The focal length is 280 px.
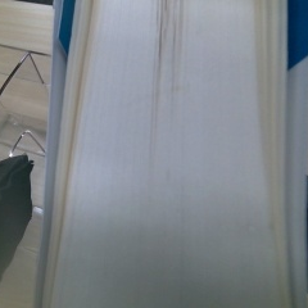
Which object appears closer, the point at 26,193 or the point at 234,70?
the point at 234,70

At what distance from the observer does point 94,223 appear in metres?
0.059

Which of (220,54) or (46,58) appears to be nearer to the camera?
(220,54)

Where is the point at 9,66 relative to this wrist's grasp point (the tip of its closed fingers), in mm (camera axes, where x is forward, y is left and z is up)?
(117, 118, 87)

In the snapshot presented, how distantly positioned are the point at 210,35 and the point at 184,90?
1.5 cm

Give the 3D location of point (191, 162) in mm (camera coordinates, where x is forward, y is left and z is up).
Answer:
(63, -8, -2)

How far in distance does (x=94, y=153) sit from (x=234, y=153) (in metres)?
0.031

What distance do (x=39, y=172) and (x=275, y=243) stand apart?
27.7 centimetres

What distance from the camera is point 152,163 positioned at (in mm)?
62

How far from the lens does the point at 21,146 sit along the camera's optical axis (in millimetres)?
305

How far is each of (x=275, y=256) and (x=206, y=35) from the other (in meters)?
0.051

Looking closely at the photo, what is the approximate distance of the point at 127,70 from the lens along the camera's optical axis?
6.4cm

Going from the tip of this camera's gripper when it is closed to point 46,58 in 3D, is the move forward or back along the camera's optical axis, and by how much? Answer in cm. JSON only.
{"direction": "forward", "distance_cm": 9.7}

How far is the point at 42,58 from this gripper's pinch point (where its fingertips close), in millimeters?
151

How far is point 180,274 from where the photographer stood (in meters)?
0.060

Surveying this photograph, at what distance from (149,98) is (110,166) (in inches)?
0.70

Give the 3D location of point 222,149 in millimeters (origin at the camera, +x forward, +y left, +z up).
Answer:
(64, -15, 1)

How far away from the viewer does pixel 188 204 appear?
0.201 feet

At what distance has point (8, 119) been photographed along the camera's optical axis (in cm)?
31.8

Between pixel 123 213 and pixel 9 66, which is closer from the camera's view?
pixel 123 213

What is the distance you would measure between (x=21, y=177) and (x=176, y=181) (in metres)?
0.051

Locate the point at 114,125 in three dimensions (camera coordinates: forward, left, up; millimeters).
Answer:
(62, 9, 6)

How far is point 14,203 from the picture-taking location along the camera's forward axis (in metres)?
0.079

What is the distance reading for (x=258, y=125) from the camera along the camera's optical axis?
65 mm

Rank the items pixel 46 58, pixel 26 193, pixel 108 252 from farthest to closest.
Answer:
pixel 46 58 → pixel 26 193 → pixel 108 252

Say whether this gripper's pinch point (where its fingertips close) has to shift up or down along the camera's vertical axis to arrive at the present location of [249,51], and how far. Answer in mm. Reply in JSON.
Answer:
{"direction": "up", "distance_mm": 32}

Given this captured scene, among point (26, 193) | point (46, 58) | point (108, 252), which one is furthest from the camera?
point (46, 58)
